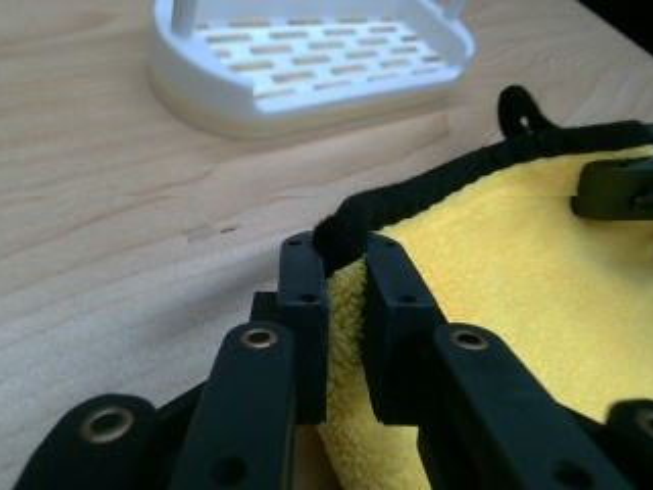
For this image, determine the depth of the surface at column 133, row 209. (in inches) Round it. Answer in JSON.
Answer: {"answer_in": 5}
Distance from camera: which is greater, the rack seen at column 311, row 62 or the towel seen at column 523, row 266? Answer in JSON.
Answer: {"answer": "rack"}
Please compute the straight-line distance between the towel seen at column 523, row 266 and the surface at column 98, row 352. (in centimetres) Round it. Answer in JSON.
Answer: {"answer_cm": 13}
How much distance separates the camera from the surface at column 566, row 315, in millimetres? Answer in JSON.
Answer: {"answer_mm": 159}
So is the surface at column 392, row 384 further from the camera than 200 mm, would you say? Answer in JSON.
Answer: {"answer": false}
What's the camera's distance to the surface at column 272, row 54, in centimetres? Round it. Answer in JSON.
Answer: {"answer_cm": 18}
